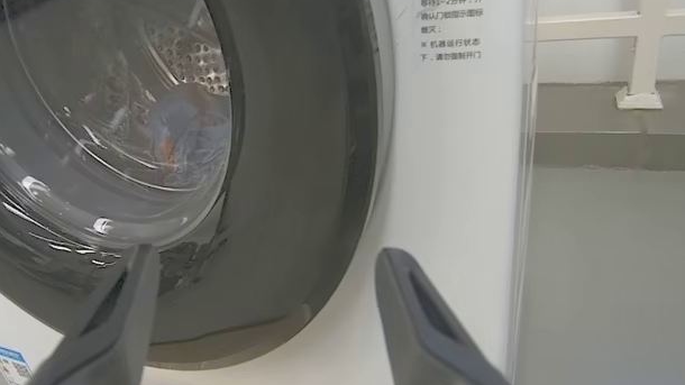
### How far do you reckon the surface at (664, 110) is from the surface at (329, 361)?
~854 mm.

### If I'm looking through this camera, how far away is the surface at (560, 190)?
~994 mm.

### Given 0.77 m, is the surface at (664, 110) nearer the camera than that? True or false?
False.

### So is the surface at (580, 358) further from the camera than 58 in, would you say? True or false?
False.

